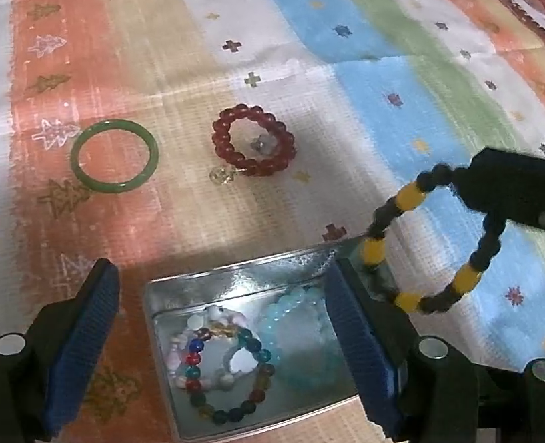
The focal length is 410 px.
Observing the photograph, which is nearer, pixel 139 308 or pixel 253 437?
pixel 253 437

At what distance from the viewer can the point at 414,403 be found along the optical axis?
0.240ft

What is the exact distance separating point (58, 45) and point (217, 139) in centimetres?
20.7

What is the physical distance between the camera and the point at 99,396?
8.79 inches

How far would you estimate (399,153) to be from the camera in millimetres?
374

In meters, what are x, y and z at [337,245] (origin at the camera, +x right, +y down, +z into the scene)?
(0.040, 0.015, 0.252)

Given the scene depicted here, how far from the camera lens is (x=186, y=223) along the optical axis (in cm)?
30.0

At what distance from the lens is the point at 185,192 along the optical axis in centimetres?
31.3

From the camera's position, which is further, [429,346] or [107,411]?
[107,411]

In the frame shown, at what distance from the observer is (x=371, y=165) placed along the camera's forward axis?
0.359 meters

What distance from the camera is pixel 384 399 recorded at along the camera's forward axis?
78 millimetres

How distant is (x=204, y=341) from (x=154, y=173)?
0.453 ft

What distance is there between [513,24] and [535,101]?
0.742 feet

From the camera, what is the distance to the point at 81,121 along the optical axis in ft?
1.047

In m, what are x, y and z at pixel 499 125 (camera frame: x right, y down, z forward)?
(0.280, -0.106, 0.435)

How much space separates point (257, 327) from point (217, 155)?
146 mm

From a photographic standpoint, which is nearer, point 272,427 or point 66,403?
point 66,403

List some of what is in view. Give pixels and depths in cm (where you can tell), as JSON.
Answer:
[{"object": "metal tin", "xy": [208, 287], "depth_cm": 24.1}, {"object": "black-and-yellow bead bracelet", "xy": [431, 240]}, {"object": "blanket", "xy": [281, 40], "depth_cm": 41.9}, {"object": "multicolour bracelet", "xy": [225, 367]}]
